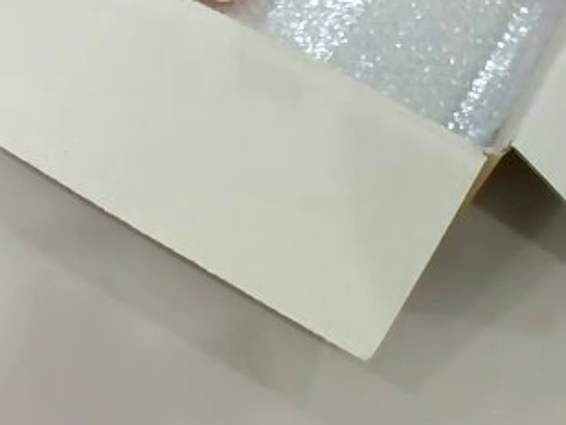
The spot at pixel column 122, row 92 — depth (m)? Just the number. 0.374
How far is the spot at pixel column 24, row 407 from me, looking through this camera (m)? Just the number. 0.393
Tell me how far into the scene the spot at pixel column 495, row 407 sits, measured from the camera. Measure in m. Just the number. 0.386
Tell me how far into the scene the spot at pixel column 476, row 181 sits, measured from the camera. Measure in m. Just the number. 0.336
Quick check: how far is the spot at pixel column 43, row 59 from the spot at pixel column 495, row 407 (m)? Just the number. 0.353
0.2 m — is the spot at pixel column 70, row 140 closer than that to the camera? No
Compute the depth of the spot at pixel column 43, row 59 in camera coordinates. Measure in m. Just the number. 0.387
